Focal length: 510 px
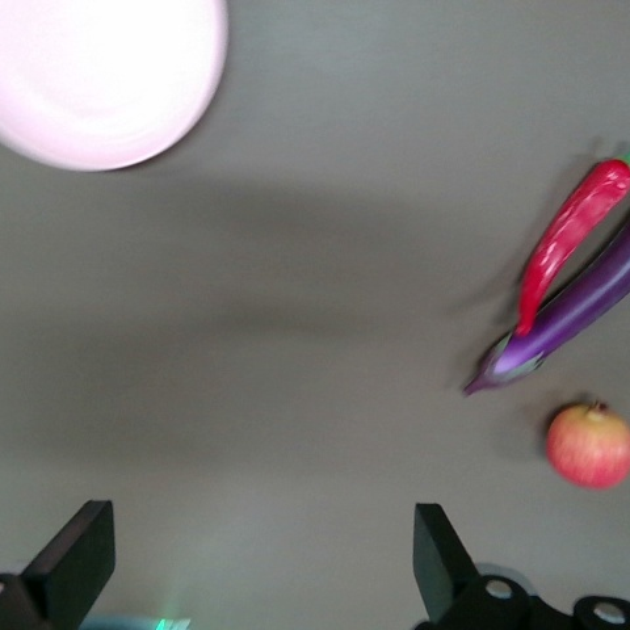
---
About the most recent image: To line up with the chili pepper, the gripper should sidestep right.
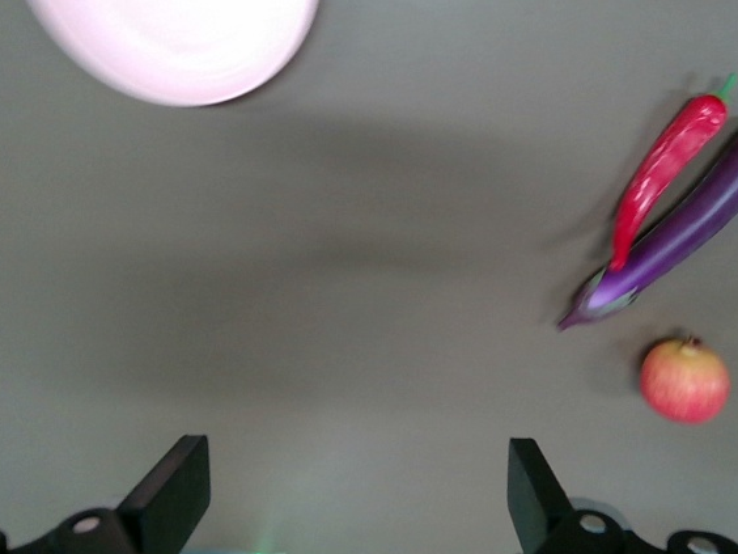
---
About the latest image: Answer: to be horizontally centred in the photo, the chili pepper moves left.
